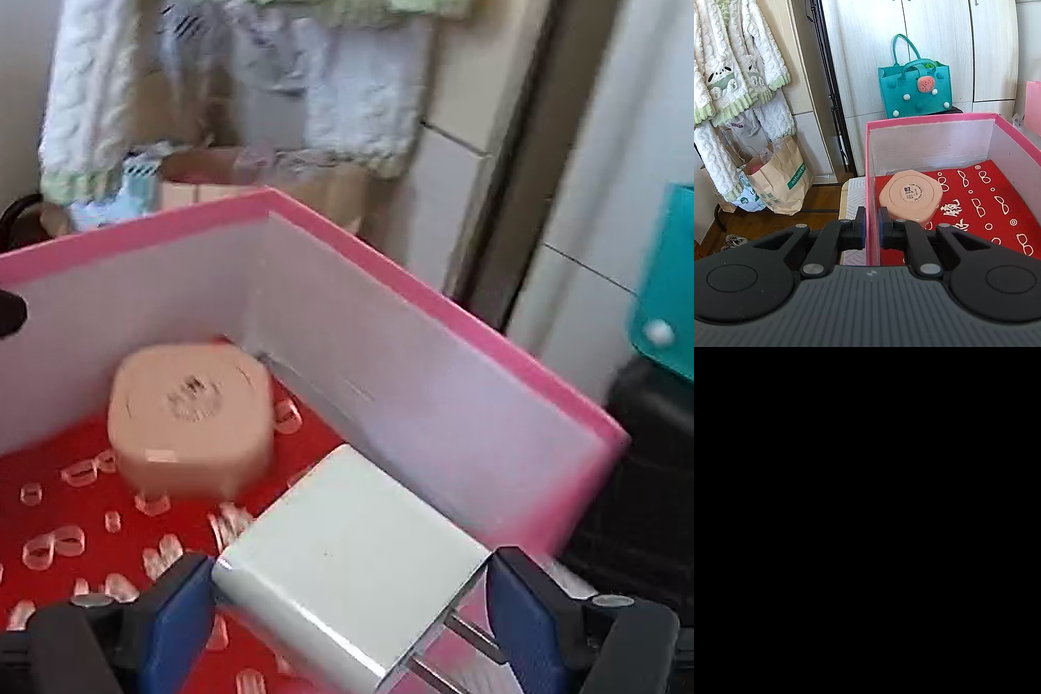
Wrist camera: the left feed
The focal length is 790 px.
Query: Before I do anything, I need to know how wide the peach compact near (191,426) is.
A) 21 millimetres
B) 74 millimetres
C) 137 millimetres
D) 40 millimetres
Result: B
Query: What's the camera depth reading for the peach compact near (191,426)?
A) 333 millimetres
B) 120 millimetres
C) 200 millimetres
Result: A
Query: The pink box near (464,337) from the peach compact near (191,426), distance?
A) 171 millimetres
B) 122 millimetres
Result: B
